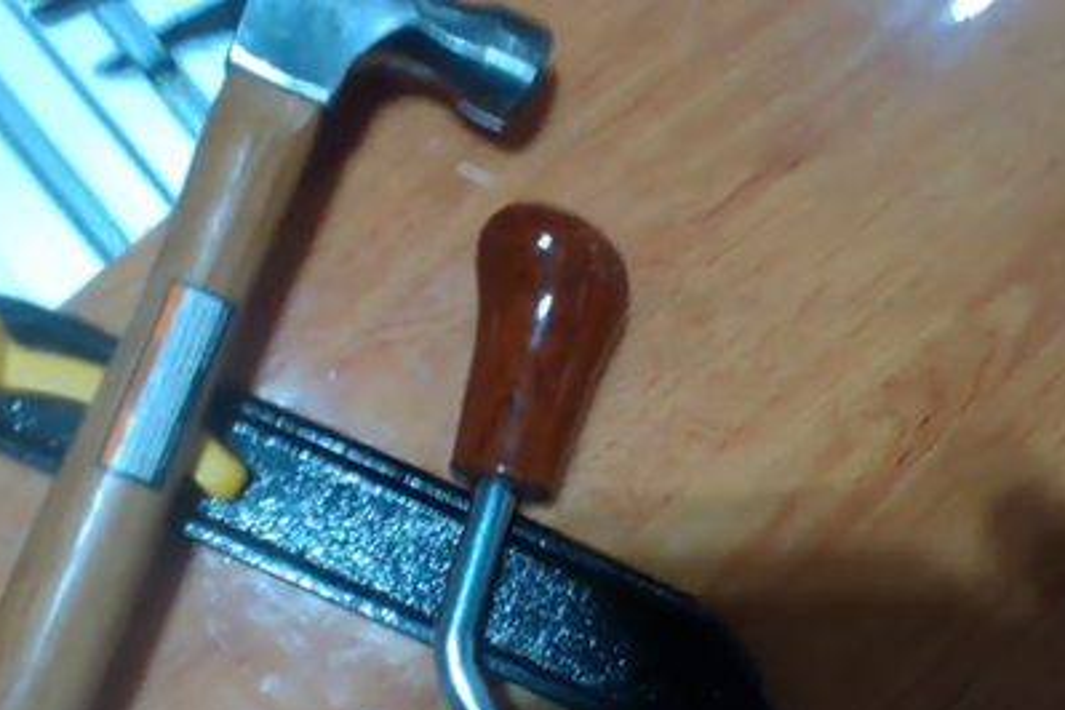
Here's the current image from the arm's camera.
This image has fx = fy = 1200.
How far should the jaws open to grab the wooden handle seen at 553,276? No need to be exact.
4 centimeters
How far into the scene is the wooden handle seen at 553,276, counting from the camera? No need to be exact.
31 centimeters
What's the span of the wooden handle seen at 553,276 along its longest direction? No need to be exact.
8 centimeters
